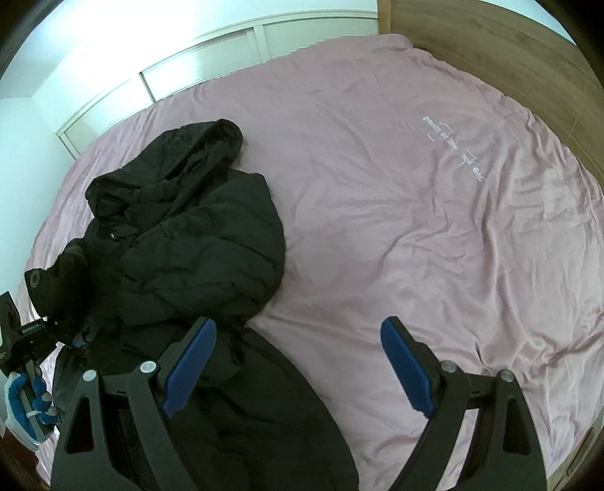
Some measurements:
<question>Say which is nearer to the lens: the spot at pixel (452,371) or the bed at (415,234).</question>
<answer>the spot at pixel (452,371)</answer>
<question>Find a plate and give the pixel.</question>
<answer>plate not found</answer>
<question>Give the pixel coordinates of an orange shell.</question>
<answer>not in view</answer>
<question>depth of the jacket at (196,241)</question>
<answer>30.2cm</answer>
